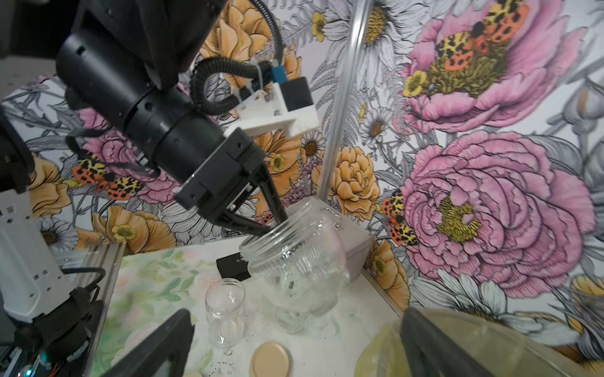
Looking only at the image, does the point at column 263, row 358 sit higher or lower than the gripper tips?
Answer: Lower.
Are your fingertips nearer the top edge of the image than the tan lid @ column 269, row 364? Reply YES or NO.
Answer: YES.
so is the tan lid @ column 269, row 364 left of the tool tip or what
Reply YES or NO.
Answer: YES.
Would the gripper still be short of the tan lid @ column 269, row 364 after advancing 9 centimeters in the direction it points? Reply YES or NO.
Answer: YES.
